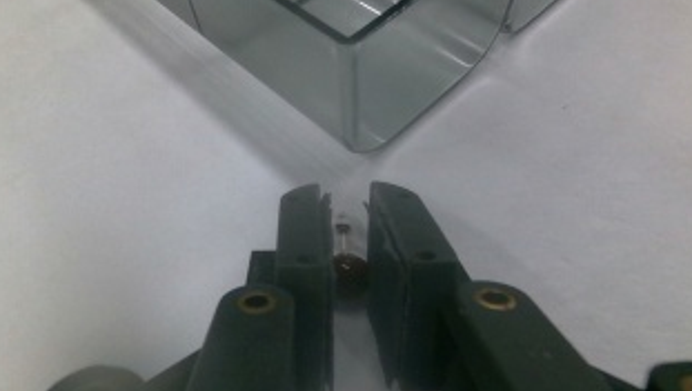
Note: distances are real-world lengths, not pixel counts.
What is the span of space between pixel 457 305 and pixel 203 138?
0.296 ft

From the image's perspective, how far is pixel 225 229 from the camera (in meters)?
0.12

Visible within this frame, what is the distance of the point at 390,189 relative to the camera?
0.10m

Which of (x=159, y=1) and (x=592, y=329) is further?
(x=159, y=1)

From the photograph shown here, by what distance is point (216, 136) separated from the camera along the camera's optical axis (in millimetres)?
133

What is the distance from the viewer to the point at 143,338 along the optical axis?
104 millimetres

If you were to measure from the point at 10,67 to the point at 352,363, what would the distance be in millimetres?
146

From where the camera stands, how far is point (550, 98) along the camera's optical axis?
137mm

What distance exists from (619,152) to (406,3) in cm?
7.2

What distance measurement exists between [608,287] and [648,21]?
9.0cm

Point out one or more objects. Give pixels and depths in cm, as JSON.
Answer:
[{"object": "small screw", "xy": [346, 258], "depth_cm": 9.3}]

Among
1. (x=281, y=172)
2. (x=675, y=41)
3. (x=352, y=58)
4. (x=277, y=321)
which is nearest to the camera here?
(x=277, y=321)

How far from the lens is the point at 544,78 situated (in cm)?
14.1

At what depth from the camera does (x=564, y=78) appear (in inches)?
5.55

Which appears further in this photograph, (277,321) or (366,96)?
(366,96)

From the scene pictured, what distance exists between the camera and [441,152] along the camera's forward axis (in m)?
0.13

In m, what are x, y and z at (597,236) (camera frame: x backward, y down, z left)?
(-0.116, 0.009, -0.057)

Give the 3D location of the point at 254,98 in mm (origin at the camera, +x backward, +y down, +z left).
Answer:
(-139, -28, 27)
